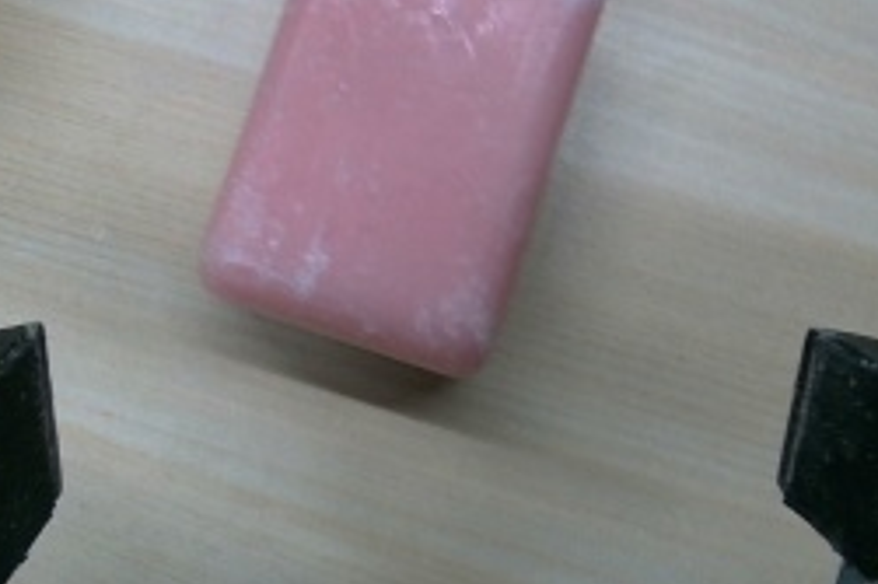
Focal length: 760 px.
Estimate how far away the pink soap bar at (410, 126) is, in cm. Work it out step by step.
Physical span ≈ 5.1 cm
Edge pixels: (263, 77), (548, 172)
Span in pixels = √((548 - 263)² + (172 - 77)²) = 300 px
Depth = focal length · physical span / span in pixels = 760 · 5.1 / 300 = 12.9 cm
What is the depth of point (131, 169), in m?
0.159
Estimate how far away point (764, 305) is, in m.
0.147
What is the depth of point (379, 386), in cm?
15.2
